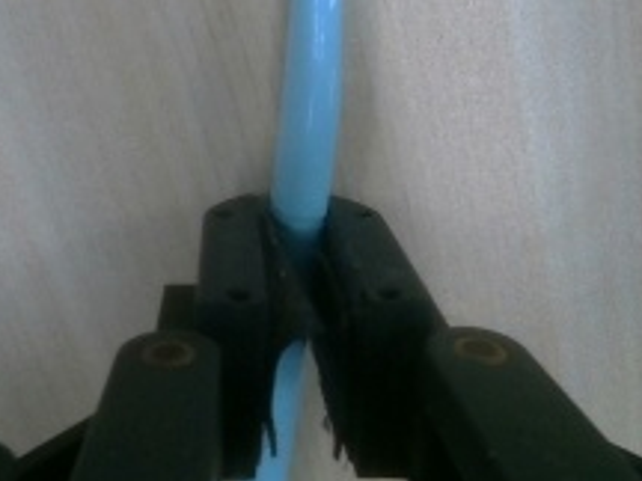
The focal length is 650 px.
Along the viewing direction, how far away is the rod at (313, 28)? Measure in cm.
9.6 cm.
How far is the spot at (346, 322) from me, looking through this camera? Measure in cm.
7.7 cm.
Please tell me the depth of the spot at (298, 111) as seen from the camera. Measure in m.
0.100 m.
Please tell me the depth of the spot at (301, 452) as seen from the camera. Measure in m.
0.116 m.
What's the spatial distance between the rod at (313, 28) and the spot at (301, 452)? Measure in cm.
7.2 cm.
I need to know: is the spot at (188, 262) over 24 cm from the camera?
No.
